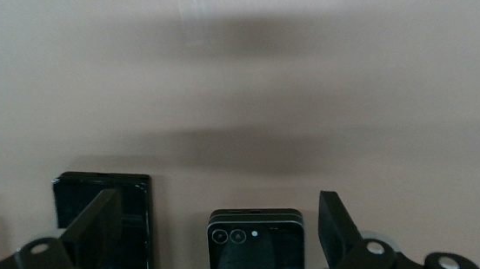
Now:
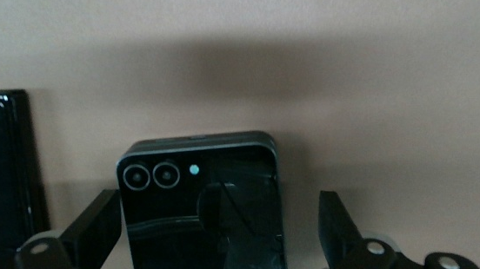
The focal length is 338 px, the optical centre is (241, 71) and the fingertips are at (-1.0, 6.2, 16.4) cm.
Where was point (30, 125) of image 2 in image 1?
[150, 196]
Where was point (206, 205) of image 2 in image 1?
[261, 257]
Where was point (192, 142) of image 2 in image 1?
[253, 215]
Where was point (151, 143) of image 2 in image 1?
[226, 212]
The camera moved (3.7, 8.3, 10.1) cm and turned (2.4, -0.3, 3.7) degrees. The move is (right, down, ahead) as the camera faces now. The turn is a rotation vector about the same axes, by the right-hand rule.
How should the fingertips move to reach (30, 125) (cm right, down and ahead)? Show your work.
Match in image 1: (150, 196)
Lens distortion: small
With the camera's turn undone = (150, 196) rotated by (-2.4, 0.3, -3.7) degrees = (159, 218)
Parallax in x = 159 - 30 = 129 px
Pixels from centre = 159 - 241 = -82 px
Depth = (focal length * move right - pixels from centre * move ahead) / parallax = (338 * 3.7 - (-82) * 10.1) / 129 = (1250.6 - (-828.2)) / 129 = 2078.8 / 129 = 16.1 cm
Right of the camera ~ -10.2 cm
Down from the camera ~ 2.6 cm
Offset = (right, down, depth) - fingertips = (-10.2, 2.6, 16.1) - (-1.0, 6.2, 16.4) = (-9.2, -3.6, -0.3) cm
If I closed now, would that point be between the fingertips? no
